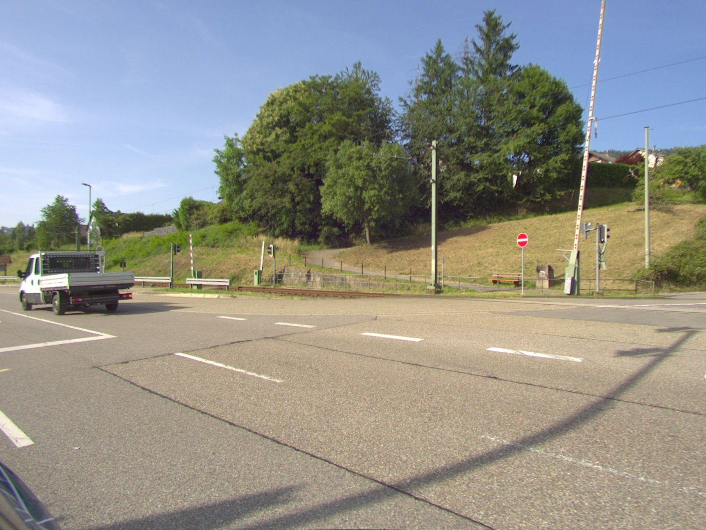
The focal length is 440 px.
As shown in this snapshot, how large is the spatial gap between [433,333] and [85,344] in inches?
284

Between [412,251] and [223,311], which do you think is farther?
[412,251]

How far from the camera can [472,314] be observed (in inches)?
501

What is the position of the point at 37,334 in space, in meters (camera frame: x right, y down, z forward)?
(-7.78, 1.66, 10.96)

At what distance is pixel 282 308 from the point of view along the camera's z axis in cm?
1598

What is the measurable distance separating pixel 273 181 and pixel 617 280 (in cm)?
3317

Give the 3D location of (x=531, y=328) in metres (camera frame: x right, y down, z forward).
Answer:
(3.93, 1.36, 9.63)

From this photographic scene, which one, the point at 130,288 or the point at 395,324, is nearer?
the point at 395,324

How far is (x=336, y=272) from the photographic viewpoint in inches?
1229

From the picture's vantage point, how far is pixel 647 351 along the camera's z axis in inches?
279

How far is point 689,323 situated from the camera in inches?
391

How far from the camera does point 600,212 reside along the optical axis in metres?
37.0

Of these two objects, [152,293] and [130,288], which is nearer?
[130,288]

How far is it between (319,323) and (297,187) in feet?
111

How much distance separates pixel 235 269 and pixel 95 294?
82.0 feet

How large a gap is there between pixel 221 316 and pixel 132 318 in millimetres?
2785

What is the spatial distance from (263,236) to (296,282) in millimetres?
19799

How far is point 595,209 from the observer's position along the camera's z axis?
3971 cm

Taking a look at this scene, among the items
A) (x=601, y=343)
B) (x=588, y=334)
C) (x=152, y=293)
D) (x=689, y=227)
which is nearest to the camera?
(x=601, y=343)

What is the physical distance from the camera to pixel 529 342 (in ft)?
26.8

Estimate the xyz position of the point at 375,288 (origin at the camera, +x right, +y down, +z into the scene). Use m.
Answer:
(1.40, 1.44, 27.59)

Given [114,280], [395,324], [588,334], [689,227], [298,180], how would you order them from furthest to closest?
[298,180] > [689,227] > [114,280] > [395,324] > [588,334]

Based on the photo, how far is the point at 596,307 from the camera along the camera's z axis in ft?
45.0
